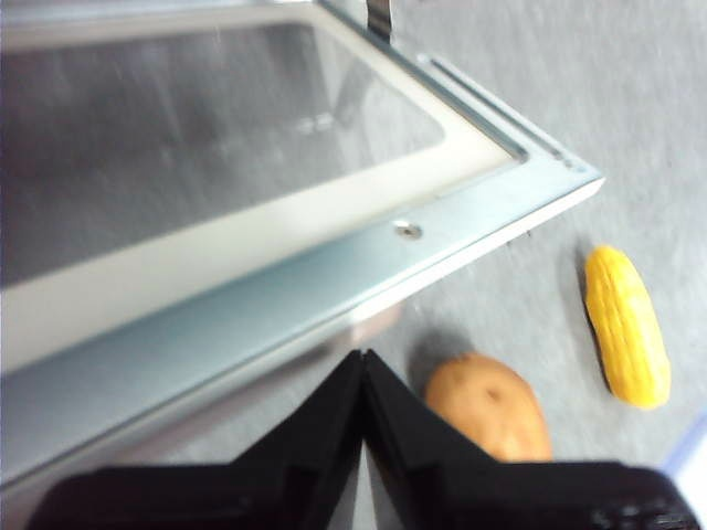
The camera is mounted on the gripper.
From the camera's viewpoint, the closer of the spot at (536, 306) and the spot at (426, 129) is the spot at (426, 129).
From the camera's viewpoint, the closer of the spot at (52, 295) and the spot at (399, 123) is the spot at (52, 295).
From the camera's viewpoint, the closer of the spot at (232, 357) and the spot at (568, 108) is the spot at (232, 357).
